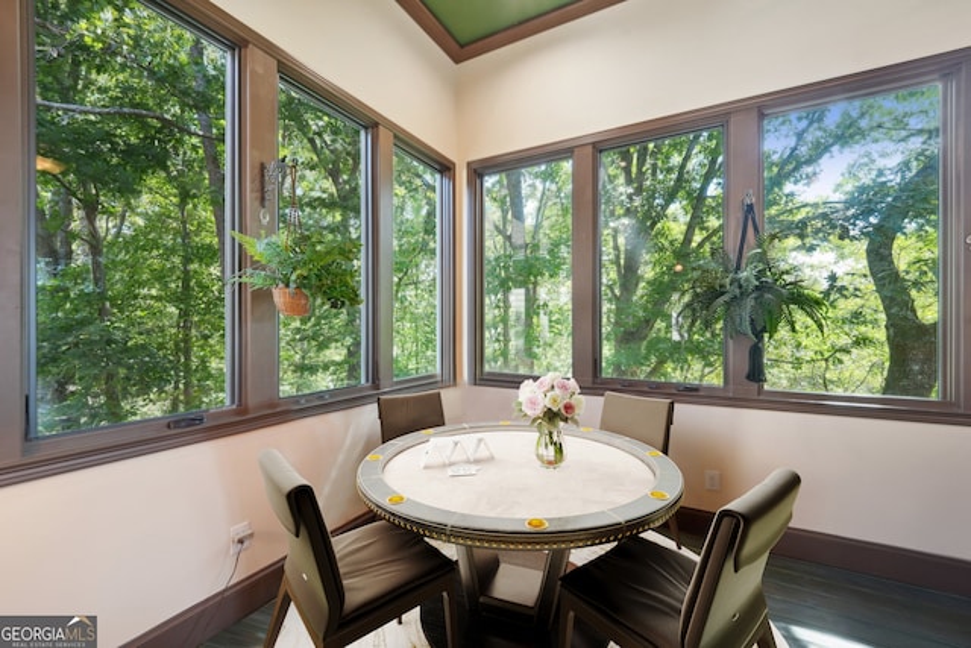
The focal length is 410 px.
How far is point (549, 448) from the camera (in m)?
1.822
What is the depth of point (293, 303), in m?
2.000
